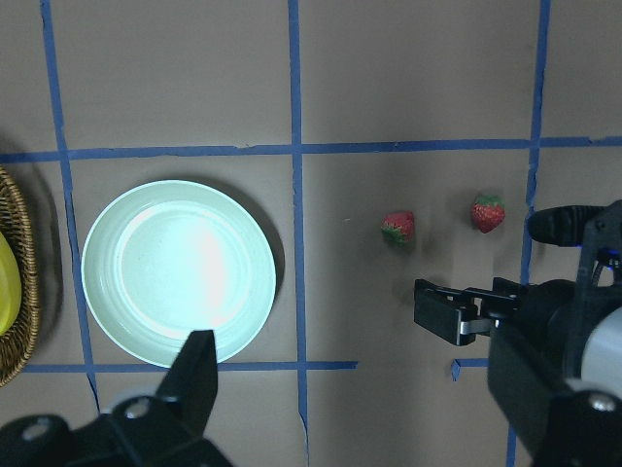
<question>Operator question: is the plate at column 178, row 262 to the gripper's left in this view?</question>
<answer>yes</answer>
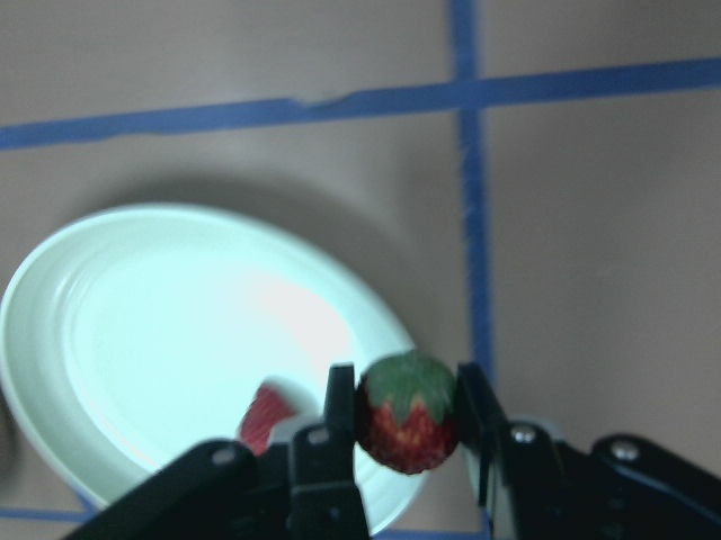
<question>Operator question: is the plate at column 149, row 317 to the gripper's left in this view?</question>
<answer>yes</answer>
